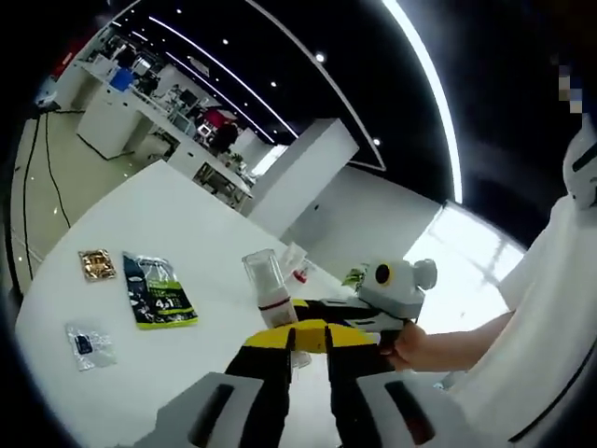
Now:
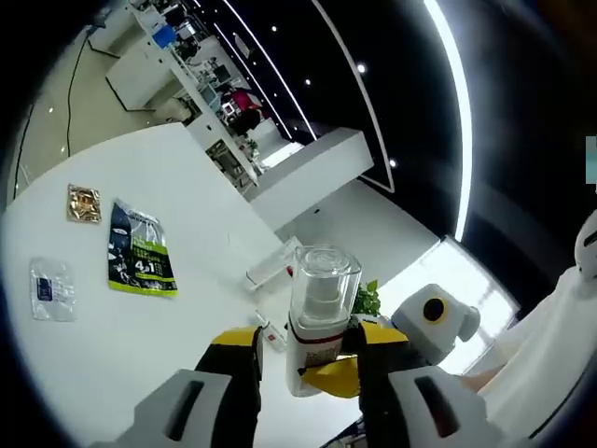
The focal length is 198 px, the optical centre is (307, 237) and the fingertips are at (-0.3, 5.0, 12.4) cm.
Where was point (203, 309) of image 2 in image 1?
[225, 327]
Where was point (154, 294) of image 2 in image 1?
[178, 325]
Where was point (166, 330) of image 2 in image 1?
[196, 353]
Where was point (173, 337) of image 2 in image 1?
[203, 357]
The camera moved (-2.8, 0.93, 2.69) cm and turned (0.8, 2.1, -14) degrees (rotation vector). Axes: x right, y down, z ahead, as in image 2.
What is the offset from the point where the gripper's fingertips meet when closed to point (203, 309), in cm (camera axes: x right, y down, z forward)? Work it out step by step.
In image 1: (225, 327)
Lens distortion: too large to triangulate
Depth ≈ 28.7 cm
Right of the camera ≈ -17.7 cm
Down from the camera ≈ 12.3 cm
Offset = (right, down, depth) - fingertips = (-17.7, 12.3, 28.7) - (-0.3, 5.0, 12.4) = (-17.4, 7.3, 16.3) cm
Is that point where the fingertips would close? no
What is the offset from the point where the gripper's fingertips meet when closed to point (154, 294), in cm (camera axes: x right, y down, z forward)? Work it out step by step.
In image 1: (178, 325)
Lens distortion: too large to triangulate
Depth ≈ 20.3 cm
Right of the camera ≈ -21.1 cm
Down from the camera ≈ 7.9 cm
Offset = (right, down, depth) - fingertips = (-21.1, 7.9, 20.3) - (-0.3, 5.0, 12.4) = (-20.8, 2.9, 7.9) cm
Is that point where the fingertips would close? no
